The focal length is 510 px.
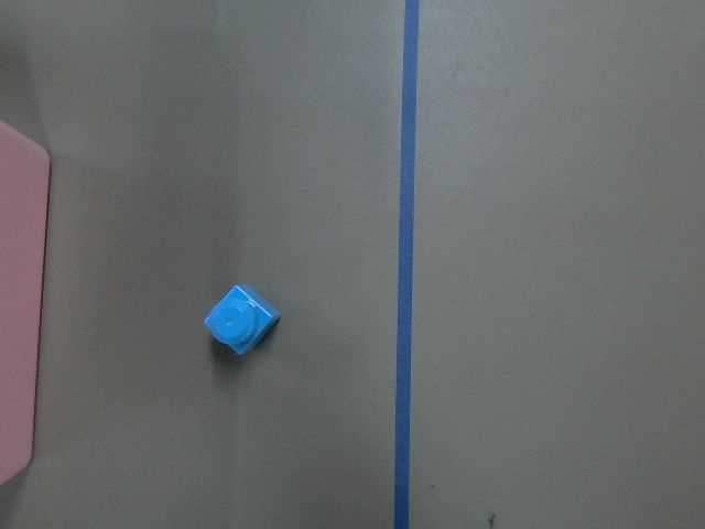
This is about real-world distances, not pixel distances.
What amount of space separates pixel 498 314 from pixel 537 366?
4.4 centimetres

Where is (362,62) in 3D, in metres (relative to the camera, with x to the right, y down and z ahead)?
(0.006, -0.144, 0.365)

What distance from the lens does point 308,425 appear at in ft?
1.145

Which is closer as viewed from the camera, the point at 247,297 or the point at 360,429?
the point at 247,297

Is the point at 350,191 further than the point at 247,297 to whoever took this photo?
Yes

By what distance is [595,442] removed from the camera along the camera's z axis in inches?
13.68

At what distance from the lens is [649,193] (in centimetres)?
35.8

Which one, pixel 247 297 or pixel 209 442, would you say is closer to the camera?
pixel 247 297

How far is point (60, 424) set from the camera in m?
0.349

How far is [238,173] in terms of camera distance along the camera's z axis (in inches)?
14.21

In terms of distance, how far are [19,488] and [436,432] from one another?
11.35 inches

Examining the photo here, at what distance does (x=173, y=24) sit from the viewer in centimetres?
36.8

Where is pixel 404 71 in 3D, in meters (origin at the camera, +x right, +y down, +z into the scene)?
(0.036, -0.137, 0.365)

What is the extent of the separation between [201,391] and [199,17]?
267 mm

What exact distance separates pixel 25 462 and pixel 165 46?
0.302 m

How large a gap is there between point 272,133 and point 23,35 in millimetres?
196

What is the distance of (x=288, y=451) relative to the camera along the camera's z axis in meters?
0.348

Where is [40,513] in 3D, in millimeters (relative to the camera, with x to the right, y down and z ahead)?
(-214, 171, 345)

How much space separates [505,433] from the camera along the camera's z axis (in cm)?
34.8

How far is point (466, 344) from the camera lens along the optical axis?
352mm

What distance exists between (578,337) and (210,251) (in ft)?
0.862
